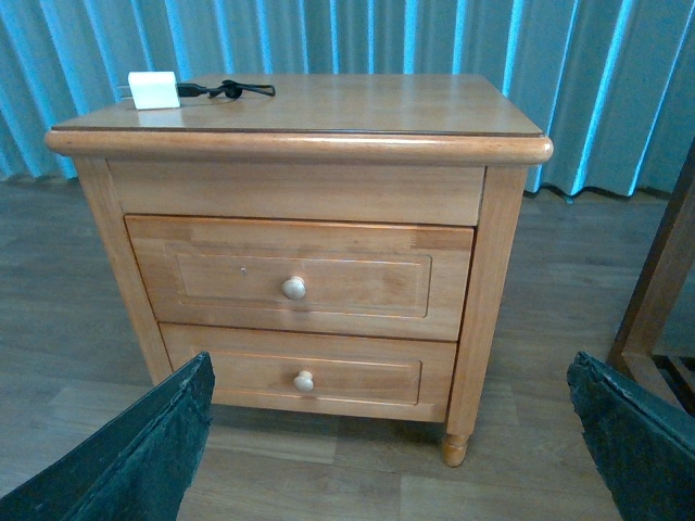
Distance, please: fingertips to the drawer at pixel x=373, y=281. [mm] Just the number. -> 371
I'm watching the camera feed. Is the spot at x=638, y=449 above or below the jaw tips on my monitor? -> below
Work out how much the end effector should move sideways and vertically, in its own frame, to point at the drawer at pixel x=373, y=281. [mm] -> right: 17 and down: 181
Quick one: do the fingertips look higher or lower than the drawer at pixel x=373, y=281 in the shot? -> lower
